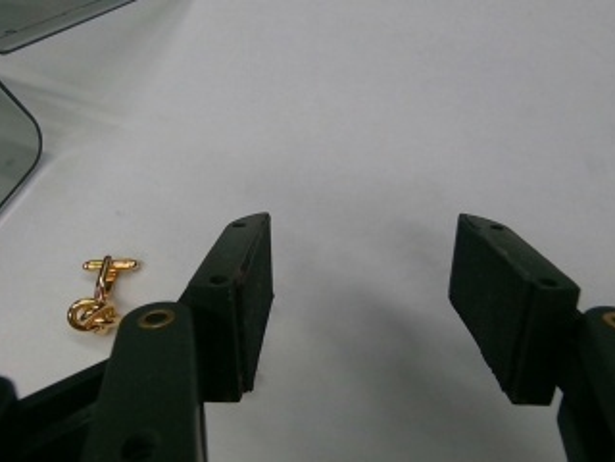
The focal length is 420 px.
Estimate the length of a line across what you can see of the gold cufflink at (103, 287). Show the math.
Physical size: about 2.4 cm
Endpoints: (89, 329), (113, 260)
Size in the image = sqrt((113 - 89)^2 + (329 - 260)^2) = 73 px
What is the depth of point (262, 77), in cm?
17.9
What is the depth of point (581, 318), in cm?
6.8
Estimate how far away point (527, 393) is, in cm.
7.4
